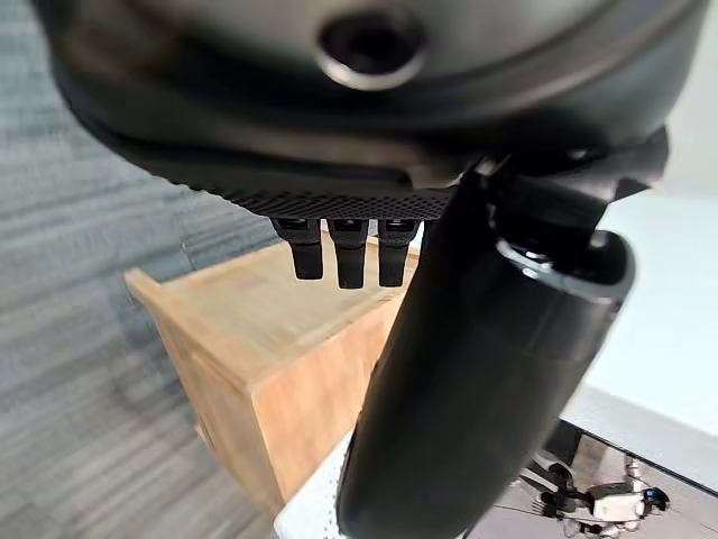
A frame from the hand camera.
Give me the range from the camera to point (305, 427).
41.1 centimeters
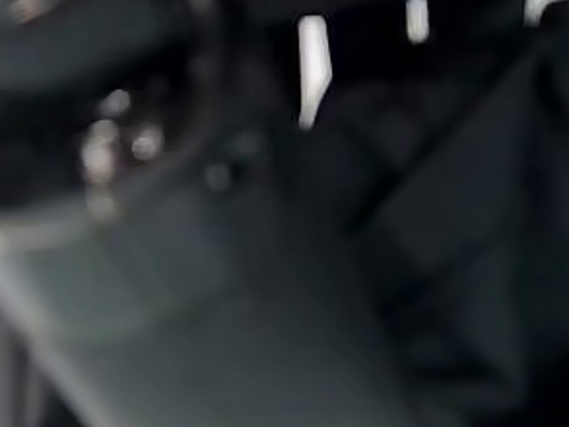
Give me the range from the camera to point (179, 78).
7.4 centimeters
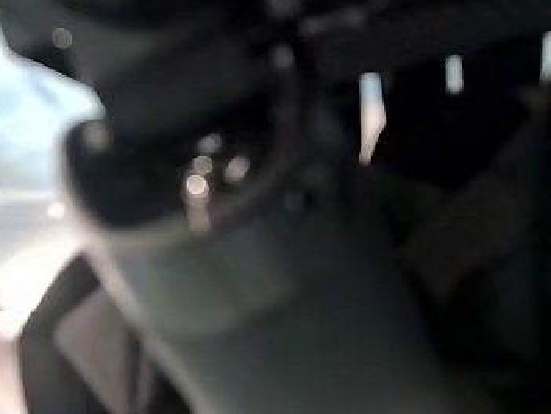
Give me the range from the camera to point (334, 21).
6.8 centimeters
